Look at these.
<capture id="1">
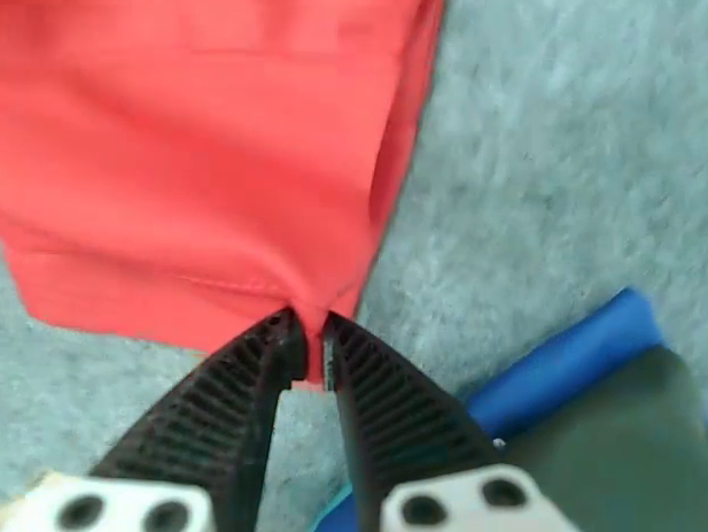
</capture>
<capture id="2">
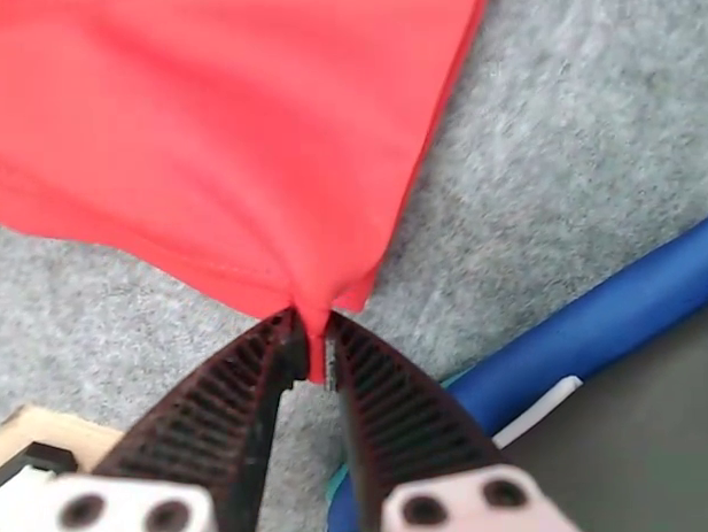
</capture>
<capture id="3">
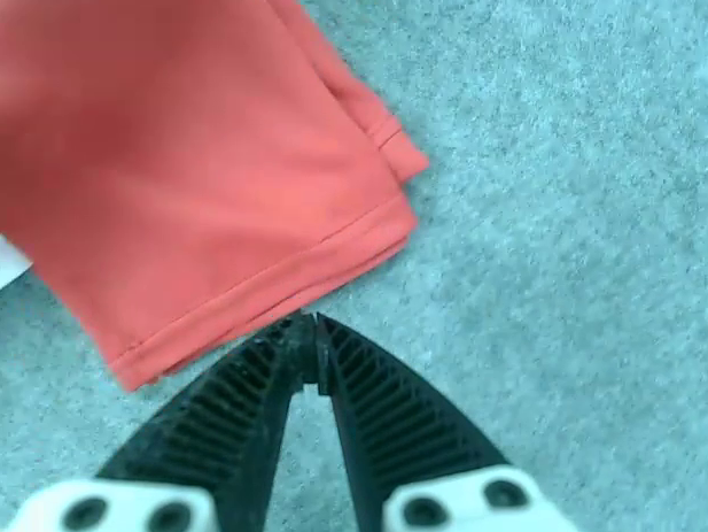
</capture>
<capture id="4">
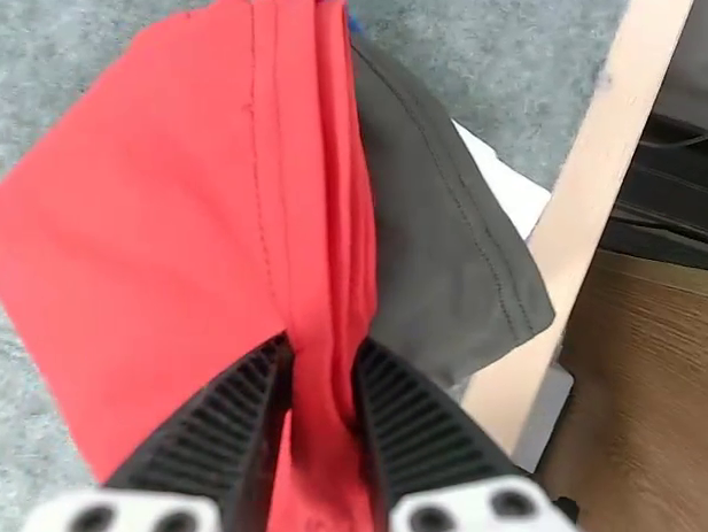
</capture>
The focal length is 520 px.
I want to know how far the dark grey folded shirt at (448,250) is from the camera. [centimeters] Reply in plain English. The z-distance from the camera to the dark grey folded shirt at (448,250) is 23.5cm.
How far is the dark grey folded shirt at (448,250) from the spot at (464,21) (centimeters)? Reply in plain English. The estimated distance from the spot at (464,21) to the dark grey folded shirt at (448,250) is 10.3cm.
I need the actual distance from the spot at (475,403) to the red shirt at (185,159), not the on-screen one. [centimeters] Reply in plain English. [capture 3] The distance separating the spot at (475,403) and the red shirt at (185,159) is roughly 19.3cm.
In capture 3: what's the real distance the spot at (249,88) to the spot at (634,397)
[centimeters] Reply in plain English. The spot at (249,88) and the spot at (634,397) are 26.3cm apart.
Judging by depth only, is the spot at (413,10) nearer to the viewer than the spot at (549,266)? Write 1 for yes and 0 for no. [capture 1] 1
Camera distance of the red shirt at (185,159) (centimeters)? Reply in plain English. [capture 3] The estimated depth of the red shirt at (185,159) from the camera is 22.8cm.
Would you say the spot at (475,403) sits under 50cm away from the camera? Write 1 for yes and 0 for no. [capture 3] 1
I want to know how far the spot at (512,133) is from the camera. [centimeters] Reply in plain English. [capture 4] The distance from the camera to the spot at (512,133) comes out to 24.2cm.
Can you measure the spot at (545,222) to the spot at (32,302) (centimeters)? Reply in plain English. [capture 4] The actual distance between the spot at (545,222) and the spot at (32,302) is close to 23.1cm.
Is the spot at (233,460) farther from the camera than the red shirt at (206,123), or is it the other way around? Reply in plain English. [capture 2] Seen from the camera, of the spot at (233,460) and the red shirt at (206,123) the further one is the red shirt at (206,123).
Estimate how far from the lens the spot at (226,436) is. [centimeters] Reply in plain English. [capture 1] From where the picture was taken, the spot at (226,436) is about 9.0cm away.
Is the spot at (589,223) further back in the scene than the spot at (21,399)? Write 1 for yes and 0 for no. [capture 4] 0
